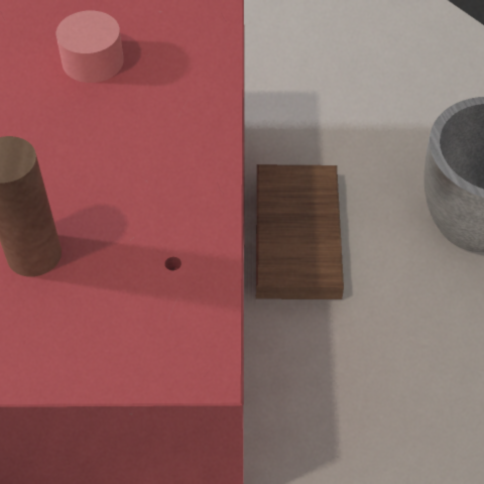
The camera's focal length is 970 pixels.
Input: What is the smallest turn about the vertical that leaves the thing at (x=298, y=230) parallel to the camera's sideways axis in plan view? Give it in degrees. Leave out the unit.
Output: 89
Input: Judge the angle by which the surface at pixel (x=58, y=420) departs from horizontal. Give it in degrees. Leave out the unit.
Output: 90
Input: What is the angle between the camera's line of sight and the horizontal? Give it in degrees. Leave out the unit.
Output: 54
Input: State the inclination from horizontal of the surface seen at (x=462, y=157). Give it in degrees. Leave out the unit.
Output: 77
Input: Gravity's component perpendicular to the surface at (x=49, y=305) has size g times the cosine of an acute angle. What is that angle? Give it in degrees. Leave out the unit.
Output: 0
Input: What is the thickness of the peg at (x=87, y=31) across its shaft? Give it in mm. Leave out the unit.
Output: 20
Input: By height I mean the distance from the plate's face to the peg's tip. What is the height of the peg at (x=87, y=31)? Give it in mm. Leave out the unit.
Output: 13
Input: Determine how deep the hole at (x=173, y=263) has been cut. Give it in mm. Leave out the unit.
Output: 5
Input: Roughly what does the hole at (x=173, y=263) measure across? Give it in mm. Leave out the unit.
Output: 5
